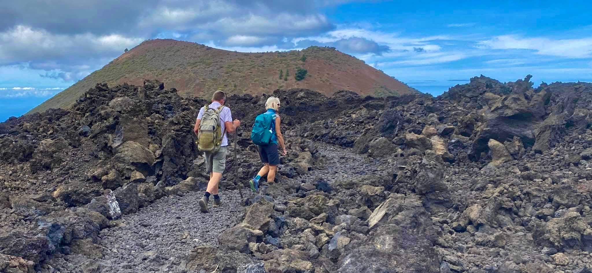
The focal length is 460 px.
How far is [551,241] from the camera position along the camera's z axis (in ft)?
17.9

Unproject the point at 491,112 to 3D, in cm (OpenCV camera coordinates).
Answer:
(450, -54, 1062)

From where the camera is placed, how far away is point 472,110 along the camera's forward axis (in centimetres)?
1528

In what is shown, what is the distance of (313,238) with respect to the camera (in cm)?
555

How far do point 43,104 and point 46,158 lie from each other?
64.4m

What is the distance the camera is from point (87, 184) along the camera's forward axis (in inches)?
337

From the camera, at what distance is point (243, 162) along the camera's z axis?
948 cm

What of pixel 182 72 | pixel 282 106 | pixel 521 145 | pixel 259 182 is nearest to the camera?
pixel 259 182

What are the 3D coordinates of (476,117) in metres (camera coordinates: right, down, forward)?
(4.67, -0.50, 11.95)

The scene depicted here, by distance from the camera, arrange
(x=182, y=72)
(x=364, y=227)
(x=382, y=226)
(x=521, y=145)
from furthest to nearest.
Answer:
(x=182, y=72), (x=521, y=145), (x=364, y=227), (x=382, y=226)

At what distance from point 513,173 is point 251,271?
20.1 ft

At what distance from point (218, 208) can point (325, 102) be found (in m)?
15.3

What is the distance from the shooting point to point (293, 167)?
9.46 metres

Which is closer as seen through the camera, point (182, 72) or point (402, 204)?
point (402, 204)

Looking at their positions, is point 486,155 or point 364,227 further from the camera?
point 486,155

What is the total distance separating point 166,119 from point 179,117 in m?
2.21

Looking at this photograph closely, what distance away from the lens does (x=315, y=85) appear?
51781mm

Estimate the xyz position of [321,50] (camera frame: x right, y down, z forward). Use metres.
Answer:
(4.21, -14.58, 77.69)

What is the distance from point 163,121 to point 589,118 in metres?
10.0

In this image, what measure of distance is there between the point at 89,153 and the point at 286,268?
23.4 feet

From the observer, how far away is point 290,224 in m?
6.08

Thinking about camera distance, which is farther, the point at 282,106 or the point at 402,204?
the point at 282,106

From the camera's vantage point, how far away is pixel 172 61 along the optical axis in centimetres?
7069
